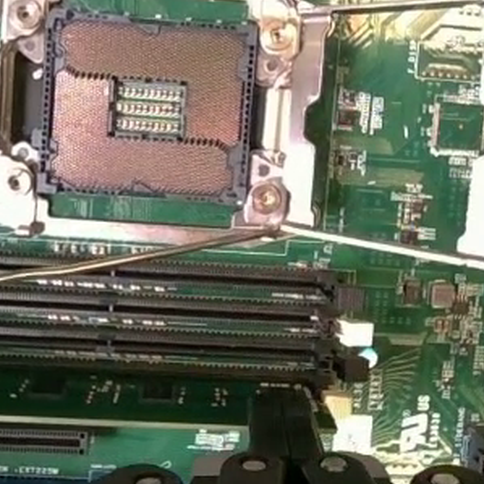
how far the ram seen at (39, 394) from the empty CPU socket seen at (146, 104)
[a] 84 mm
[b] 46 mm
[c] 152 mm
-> a
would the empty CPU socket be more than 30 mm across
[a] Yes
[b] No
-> a
